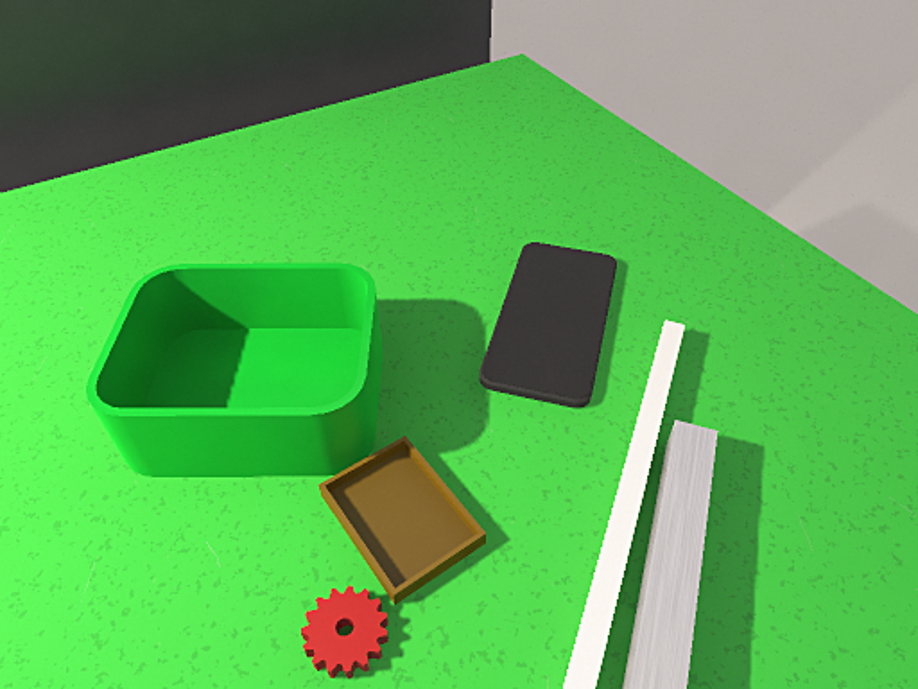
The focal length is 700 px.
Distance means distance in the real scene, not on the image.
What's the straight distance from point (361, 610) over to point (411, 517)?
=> around 0.055 m
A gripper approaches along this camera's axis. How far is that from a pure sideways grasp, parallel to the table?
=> around 46 deg
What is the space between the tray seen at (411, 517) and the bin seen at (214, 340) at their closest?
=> around 0.005 m
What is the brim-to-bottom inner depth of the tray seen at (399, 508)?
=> around 0.008 m
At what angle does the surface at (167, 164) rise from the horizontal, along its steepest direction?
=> around 0 deg
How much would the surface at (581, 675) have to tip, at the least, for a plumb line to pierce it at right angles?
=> around 0 deg
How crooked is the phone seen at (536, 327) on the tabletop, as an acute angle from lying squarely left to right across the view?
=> around 74 deg
